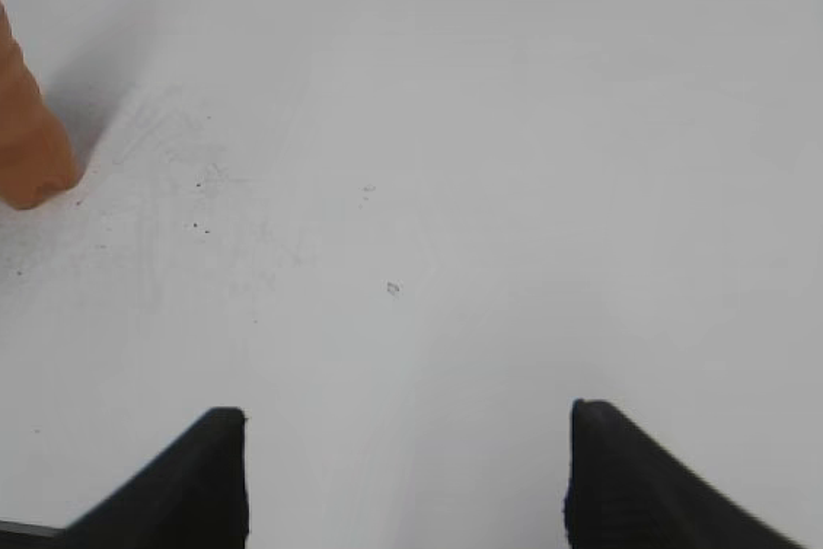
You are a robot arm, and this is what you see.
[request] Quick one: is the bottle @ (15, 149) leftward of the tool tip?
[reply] Yes
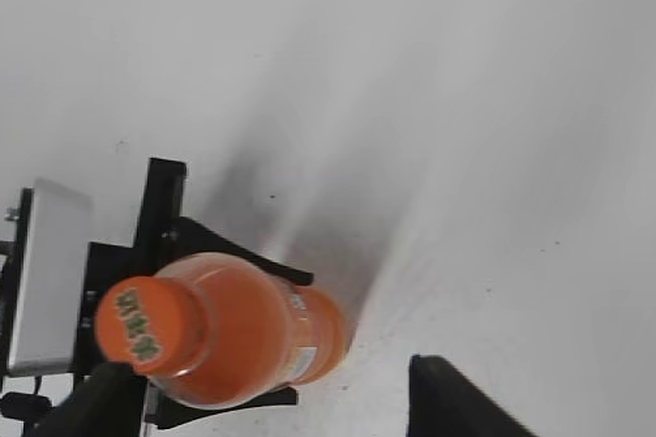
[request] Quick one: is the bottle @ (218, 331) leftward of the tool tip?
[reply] Yes
